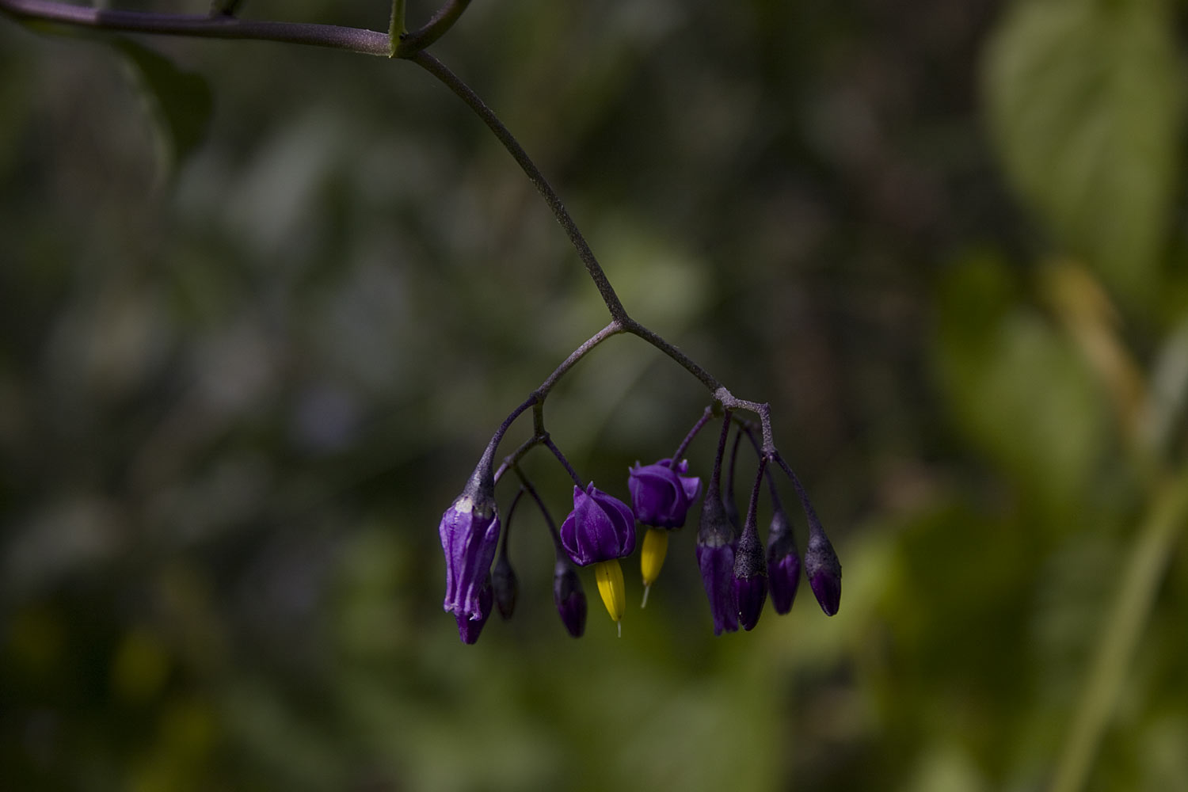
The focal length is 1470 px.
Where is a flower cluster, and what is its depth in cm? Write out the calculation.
Pixel: (614, 542)
Edge pixels: (443, 549), (824, 538)
Apparent size = sqrt((824 - 443)**2 + (549 - 538)**2) = 381 px
Physical size ~ 3.2 cm
Distance from the camera = focal length * physical size / apparent size = 1470 * 3.2 / 381 = 12.3 cm
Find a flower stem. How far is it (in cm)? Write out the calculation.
Pixel: (531, 176)
Edge pixels: (422, 50), (633, 323)
Apparent size = sqrt((633 - 422)**2 + (323 - 50)**2) = 345 px
Physical size ~ 2.7 cm
Distance from the camera = focal length * physical size / apparent size = 1470 * 2.7 / 345 = 11.5 cm
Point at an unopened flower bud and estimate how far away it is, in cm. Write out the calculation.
Pixel: (470, 544)
Edge pixels: (460, 615), (479, 469)
Apparent size = sqrt((479 - 460)**2 + (615 - 469)**2) = 147 px
Physical size ~ 1.2 cm
Distance from the camera = focal length * physical size / apparent size = 1470 * 1.2 / 147 = 12.0 cm
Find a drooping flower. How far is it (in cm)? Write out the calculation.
Pixel: (600, 542)
Edge pixels: (588, 485), (620, 633)
Apparent size = sqrt((620 - 588)**2 + (633 - 485)**2) = 151 px
Physical size ~ 1.3 cm
Distance from the camera = focal length * physical size / apparent size = 1470 * 1.3 / 151 = 12.7 cm
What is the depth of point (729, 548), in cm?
12.7
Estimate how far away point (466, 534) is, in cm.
12.1
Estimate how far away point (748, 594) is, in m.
0.12
